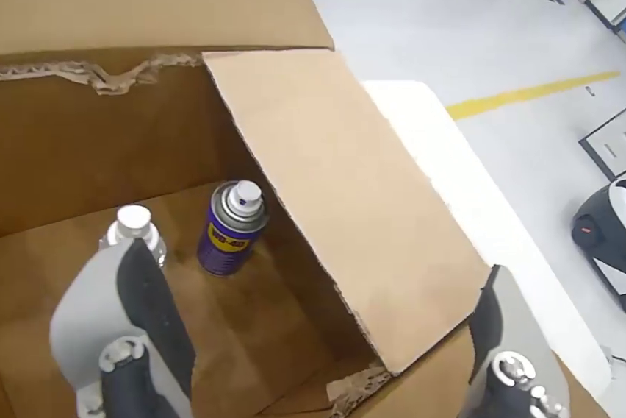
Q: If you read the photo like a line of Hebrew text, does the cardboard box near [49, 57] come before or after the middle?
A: after
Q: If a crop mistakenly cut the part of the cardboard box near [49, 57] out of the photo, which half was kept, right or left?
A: right
